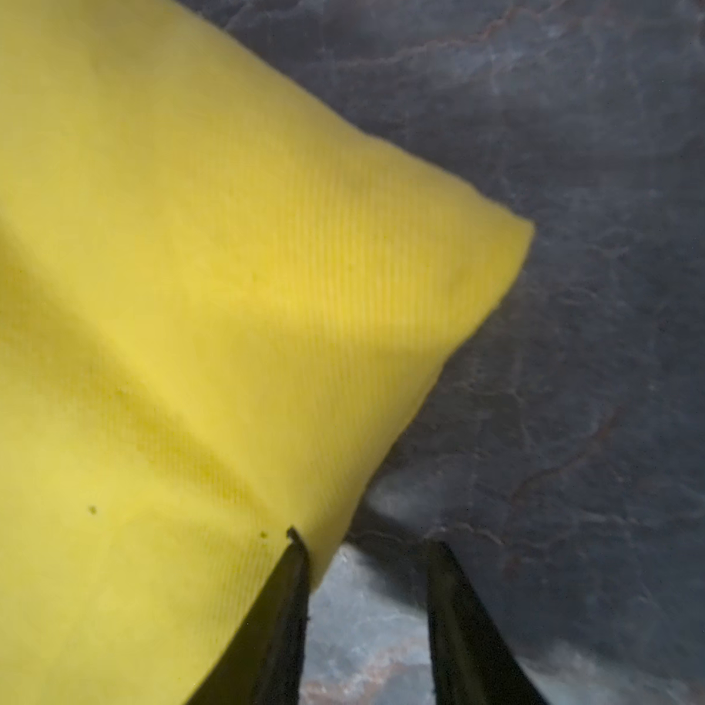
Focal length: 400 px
The yellow cloth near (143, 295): how far above or below the gripper axis, as the wrist camera sees it?
A) down by 59 mm
B) up by 59 mm
Answer: B)
How far should you strafe to line up with the yellow cloth?
A) right by 47 mm
B) left by 47 mm
Answer: B)
Along the tool's pointing axis, how far past the tip is the yellow cloth?
A) 17 mm
B) 31 mm
Answer: A)
